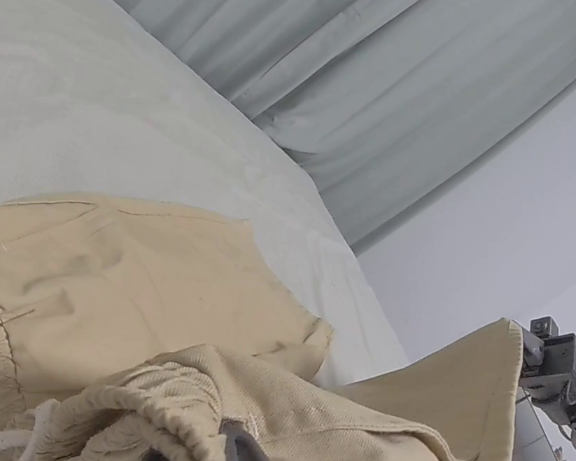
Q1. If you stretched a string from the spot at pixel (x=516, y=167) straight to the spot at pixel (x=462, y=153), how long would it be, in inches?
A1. about 14.1 inches

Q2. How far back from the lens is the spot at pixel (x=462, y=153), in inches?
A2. about 80.5 inches

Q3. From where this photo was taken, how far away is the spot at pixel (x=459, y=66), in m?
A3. about 1.563 metres

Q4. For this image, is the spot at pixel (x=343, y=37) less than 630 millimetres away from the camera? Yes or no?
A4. no

